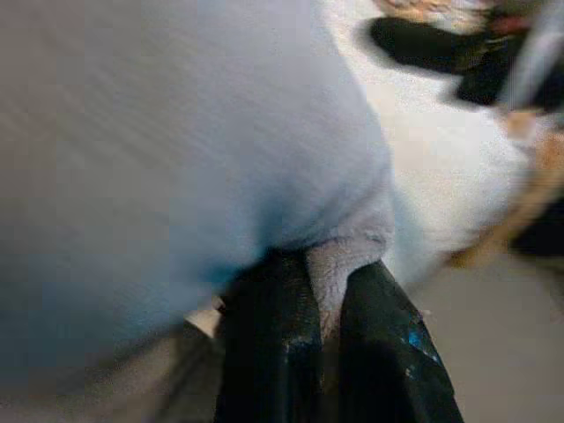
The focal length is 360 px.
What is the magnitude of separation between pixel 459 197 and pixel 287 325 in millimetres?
413

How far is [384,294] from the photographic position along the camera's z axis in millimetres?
66

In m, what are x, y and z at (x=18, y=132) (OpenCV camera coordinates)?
(-0.057, -0.017, 0.076)

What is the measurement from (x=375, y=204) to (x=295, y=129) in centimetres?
2.2

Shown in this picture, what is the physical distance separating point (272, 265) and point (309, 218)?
1.1 cm

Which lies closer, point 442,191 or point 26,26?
point 26,26

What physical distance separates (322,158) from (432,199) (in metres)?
0.354

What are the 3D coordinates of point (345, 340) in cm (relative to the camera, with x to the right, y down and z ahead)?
(1.0, 2.3, 6.4)

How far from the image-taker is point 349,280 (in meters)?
0.068

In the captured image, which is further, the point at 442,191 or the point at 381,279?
the point at 442,191

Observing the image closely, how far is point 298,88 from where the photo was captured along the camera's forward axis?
6.1 centimetres

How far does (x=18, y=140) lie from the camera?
2.97 inches

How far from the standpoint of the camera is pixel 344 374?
63 millimetres

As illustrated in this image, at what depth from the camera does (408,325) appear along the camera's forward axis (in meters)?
0.063

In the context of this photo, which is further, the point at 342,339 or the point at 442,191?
the point at 442,191

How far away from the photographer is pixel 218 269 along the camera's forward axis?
2.60 inches

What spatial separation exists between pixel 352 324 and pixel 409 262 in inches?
11.48

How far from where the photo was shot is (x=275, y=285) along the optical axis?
66mm

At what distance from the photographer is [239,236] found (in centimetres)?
6.5

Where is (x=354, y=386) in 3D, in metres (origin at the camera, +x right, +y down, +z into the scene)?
(0.012, 0.030, 0.062)
